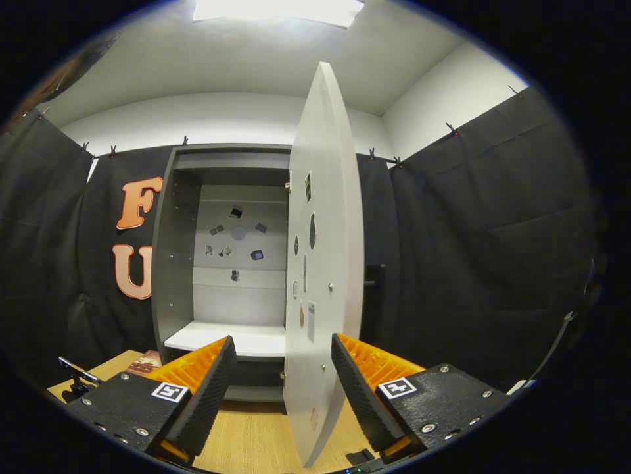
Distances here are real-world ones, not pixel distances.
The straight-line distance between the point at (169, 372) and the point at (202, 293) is 74.3 centimetres.
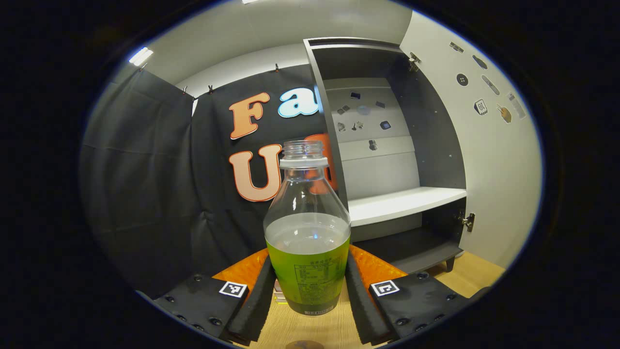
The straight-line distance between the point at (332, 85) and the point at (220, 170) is 79.7 centimetres.
